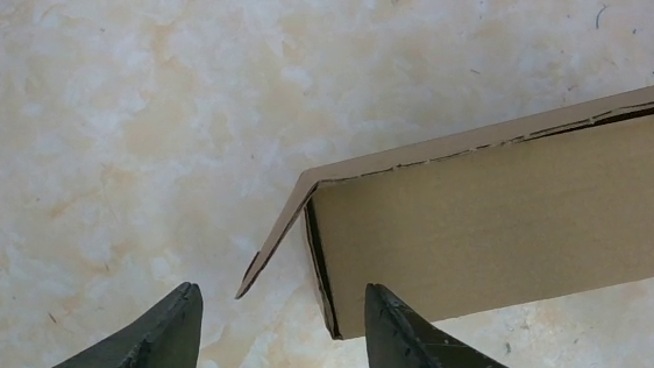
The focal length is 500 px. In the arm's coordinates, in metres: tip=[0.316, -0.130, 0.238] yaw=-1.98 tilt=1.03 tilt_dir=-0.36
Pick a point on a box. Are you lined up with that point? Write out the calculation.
Box: at (594, 195)
Spot straight below the gripper: (308, 307)
Offset right in the image ≈ 0.112 m
Offset up in the image ≈ 0.039 m
Image right, in the arm's axes = (cos(yaw), sin(yaw)) = (cos(-1.98), sin(-1.98)) = (-0.398, -0.917)
Image up, in the arm's axes = (-sin(yaw), cos(yaw)) = (0.917, -0.398)
Move = offset right × image right + offset up × image up = 0.112 × (-0.398, -0.917) + 0.039 × (0.917, -0.398) = (-0.009, -0.118) m
Goal = tip + move = (0.316, -0.130) + (-0.009, -0.118) = (0.307, -0.248) m
Distance to move = √((-0.009)² + (-0.118)²) = 0.118 m
Lined up (within 0.02 m)? 0.118 ≥ 0.02, so no
